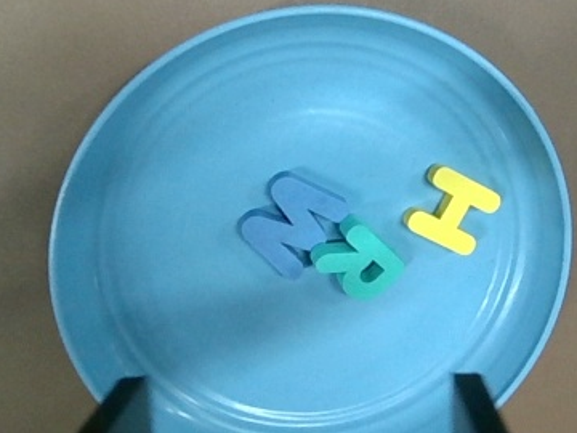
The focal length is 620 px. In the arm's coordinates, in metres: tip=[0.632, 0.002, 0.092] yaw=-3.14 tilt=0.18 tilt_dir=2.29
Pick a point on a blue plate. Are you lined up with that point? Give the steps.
Blue plate: at (295, 387)
Where the gripper would land: (287, 263)
Gap right in the picture ~ 0.002 m
Gap up in the picture ~ -0.060 m
Picture right, in the arm's axes = (cos(yaw), sin(yaw)) = (cos(-3.14), sin(-3.14)) = (-1.000, -0.002)
Picture up, in the arm's axes = (-sin(yaw), cos(yaw)) = (0.002, -1.000)
Move = gap right * picture right + gap up * picture up = 0.002 * (-1.000, -0.002) + (-0.060) * (0.002, -1.000) = (-0.002, 0.060) m
Goal = tip + move = (0.632, 0.002) + (-0.002, 0.060) = (0.630, 0.062) m
Length of the move = sqrt((-0.002)**2 + 0.060**2) = 0.060 m
Lined up (within 0.02 m)? 0.060 >= 0.02, so no
